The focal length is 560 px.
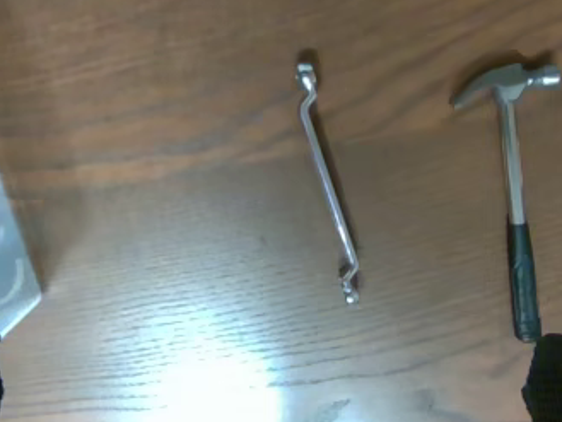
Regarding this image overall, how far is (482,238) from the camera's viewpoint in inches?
14.89

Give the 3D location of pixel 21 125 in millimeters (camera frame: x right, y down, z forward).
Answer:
(-184, -61, 382)

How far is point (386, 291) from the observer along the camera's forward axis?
1.276 feet

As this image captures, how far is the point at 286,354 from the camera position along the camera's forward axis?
1.317 ft

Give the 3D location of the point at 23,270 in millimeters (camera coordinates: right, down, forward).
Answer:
(-189, 43, 399)

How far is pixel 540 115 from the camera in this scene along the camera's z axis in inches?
14.22

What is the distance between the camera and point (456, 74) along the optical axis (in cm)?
36.0

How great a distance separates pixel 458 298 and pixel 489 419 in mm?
91

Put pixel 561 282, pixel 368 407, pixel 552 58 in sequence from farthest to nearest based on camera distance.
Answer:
pixel 368 407 → pixel 561 282 → pixel 552 58

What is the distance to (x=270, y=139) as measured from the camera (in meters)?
0.374

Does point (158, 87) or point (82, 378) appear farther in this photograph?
point (82, 378)

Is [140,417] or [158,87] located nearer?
[158,87]

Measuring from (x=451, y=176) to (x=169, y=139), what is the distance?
0.192 m

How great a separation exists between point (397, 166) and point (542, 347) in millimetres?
284

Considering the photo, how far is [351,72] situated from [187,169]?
0.423ft

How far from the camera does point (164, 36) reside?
1.197 feet

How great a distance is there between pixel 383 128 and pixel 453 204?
6.9 cm

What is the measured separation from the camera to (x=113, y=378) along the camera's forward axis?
413mm

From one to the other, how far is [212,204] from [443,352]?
0.623 ft

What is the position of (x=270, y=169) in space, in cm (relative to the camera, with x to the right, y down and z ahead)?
(-0.7, -2.8, 37.8)

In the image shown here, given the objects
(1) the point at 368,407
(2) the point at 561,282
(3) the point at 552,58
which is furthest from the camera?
(1) the point at 368,407

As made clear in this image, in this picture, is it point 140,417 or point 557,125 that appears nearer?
point 557,125

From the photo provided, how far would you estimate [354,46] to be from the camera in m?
0.360
